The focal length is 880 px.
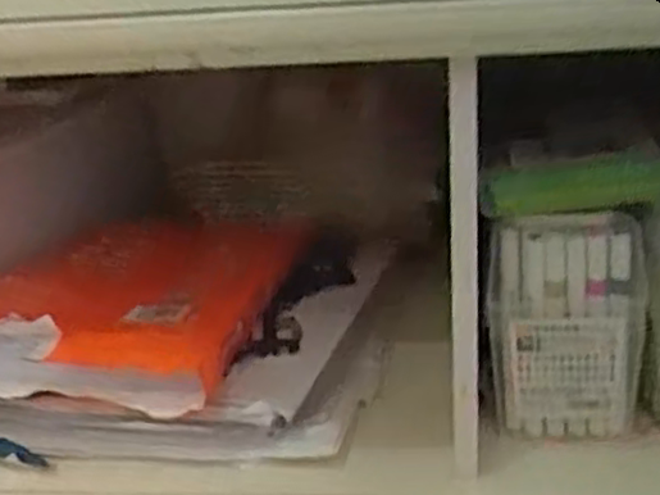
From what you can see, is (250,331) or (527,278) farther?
(250,331)

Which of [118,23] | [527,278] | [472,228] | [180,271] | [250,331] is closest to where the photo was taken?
[118,23]

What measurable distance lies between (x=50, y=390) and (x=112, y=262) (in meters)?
0.215

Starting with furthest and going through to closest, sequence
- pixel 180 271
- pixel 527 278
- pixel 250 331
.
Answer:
1. pixel 180 271
2. pixel 250 331
3. pixel 527 278

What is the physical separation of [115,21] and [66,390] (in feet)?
0.884

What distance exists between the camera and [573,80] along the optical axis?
0.497m

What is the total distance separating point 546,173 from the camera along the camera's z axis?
0.585 metres

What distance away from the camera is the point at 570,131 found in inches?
22.96

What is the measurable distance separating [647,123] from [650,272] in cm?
10.0

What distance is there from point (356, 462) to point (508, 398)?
11.6 cm

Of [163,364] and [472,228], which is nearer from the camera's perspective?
[472,228]

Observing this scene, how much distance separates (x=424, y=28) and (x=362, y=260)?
0.385 m

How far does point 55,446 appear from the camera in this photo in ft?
2.082

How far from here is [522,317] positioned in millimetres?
586

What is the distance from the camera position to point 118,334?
62.1 cm

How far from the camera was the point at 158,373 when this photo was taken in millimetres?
588

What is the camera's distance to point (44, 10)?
1.541 ft

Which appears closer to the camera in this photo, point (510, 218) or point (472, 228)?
point (472, 228)

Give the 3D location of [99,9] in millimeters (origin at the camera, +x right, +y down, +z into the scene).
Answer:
(-121, -125, 466)

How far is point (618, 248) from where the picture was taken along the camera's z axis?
22.82 inches

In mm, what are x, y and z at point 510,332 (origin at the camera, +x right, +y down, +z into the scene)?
(122, 58, 590)

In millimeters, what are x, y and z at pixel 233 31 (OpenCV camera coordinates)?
(-51, -115, 469)

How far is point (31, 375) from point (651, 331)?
0.424 metres
